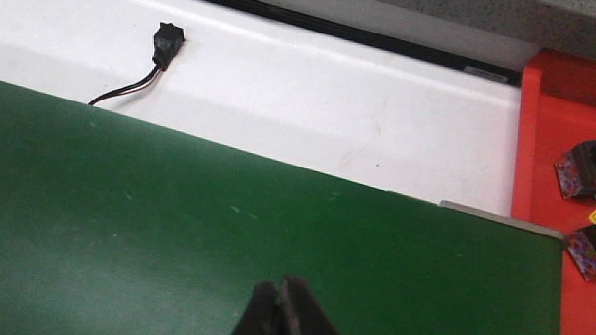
The lateral correction needed for the green conveyor belt is to the left.
The forward offset of the green conveyor belt from the gripper's fingertips along the gripper's pointing direction is 15.5 centimetres.
The TCP must translate sideways to align with the red plastic tray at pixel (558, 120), by 23.6 centimetres to the right.
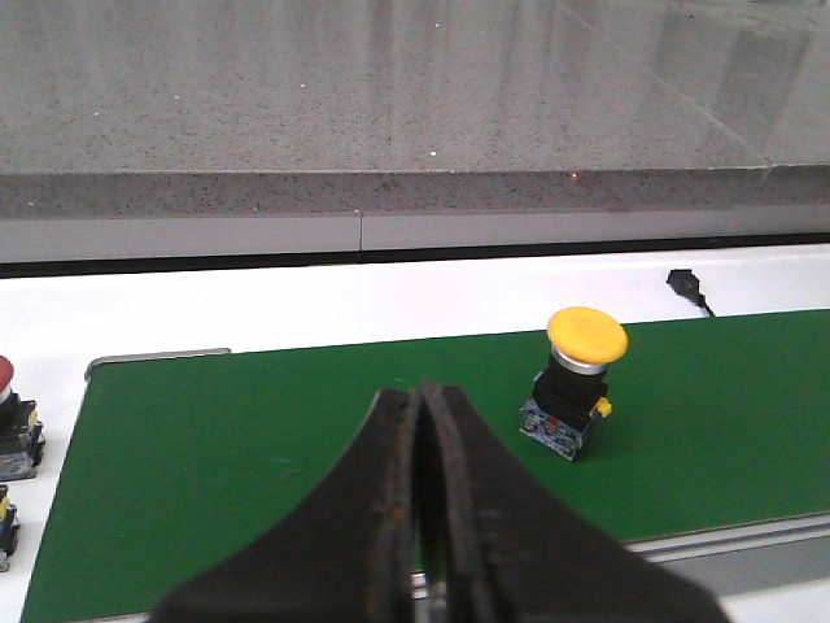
The lateral correction needed for the red cap is to the left.
The forward offset of the green conveyor belt from the gripper's fingertips along the gripper's pointing direction is 18.3 centimetres.
The TCP must translate sideways to align with the green conveyor belt, by 11.0 centimetres to the left.
